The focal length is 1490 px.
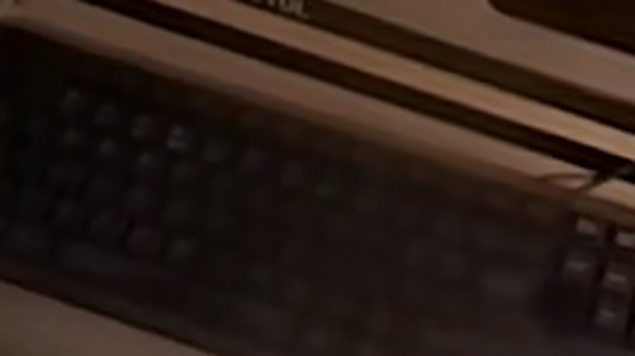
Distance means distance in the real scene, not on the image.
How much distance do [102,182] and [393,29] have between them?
153 millimetres

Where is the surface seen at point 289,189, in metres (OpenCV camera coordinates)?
(-0.013, 0.006, 0.704)

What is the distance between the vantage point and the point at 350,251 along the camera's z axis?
2.243 ft

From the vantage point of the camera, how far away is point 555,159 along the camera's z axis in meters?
0.734

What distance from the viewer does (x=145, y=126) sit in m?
0.716

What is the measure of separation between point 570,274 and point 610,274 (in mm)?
19

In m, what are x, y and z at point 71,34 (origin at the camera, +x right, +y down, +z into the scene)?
(-0.123, -0.072, 0.749)

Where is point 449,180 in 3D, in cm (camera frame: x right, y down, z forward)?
(6.2, 0.1, 70.8)

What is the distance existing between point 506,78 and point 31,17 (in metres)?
0.245

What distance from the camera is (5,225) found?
67.8cm

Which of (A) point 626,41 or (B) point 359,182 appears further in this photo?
(B) point 359,182

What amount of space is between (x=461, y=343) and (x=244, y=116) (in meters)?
0.156

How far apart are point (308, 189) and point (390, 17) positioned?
9.1 cm

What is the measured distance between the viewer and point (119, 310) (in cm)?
66.6

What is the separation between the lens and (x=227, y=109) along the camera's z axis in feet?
2.373

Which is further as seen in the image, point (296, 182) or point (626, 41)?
point (296, 182)

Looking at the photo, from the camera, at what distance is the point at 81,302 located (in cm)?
66.4

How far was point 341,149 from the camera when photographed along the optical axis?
0.717 meters

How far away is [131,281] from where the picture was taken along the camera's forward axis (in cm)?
67.3

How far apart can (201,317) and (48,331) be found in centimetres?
6.9
